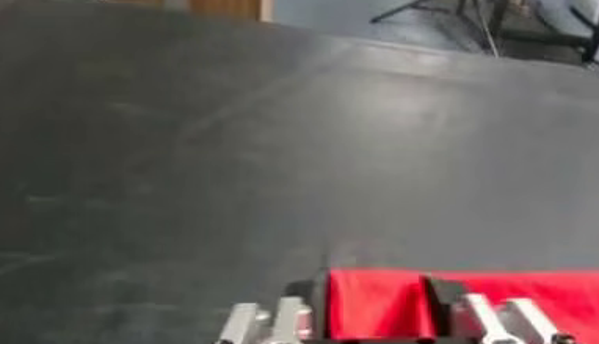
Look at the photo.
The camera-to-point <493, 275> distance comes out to 24.0 cm.
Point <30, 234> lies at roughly 23.4 cm from the camera.
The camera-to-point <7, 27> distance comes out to 35.5 cm.
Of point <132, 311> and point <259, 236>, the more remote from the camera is point <259, 236>.
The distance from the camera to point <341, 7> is 234.1 cm.
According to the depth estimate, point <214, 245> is 23.8 cm from the camera.
